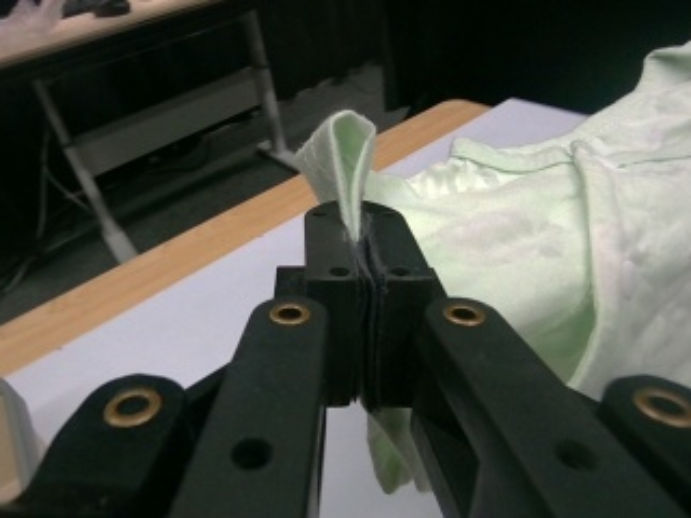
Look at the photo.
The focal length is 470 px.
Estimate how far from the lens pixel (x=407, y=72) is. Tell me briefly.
The camera depth at pixel (x=407, y=72) is 157 cm.

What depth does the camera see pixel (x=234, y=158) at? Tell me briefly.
Pixel (x=234, y=158) is at a depth of 209 cm.

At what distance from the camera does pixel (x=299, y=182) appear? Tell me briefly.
The camera sees pixel (x=299, y=182) at a depth of 57 cm.

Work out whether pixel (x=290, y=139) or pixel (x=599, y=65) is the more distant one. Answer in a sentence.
From the camera's viewpoint, the farther of pixel (x=290, y=139) and pixel (x=599, y=65) is pixel (x=290, y=139).

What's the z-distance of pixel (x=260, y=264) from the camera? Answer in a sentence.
From the look of it, pixel (x=260, y=264) is 43 cm from the camera.

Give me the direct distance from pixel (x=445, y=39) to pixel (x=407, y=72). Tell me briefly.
The estimated distance from pixel (x=407, y=72) to pixel (x=445, y=39) is 22 cm.

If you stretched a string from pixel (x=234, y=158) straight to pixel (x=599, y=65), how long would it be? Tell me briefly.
The straight-line distance between pixel (x=234, y=158) and pixel (x=599, y=65) is 149 cm.

